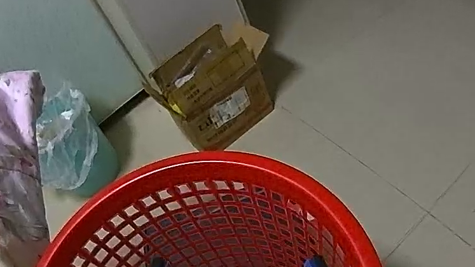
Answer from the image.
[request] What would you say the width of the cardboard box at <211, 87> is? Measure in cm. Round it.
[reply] Approximately 29 cm.
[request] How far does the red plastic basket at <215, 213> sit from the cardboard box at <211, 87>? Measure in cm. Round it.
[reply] Approximately 80 cm.
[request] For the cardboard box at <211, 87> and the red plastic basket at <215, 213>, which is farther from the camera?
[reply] The cardboard box.
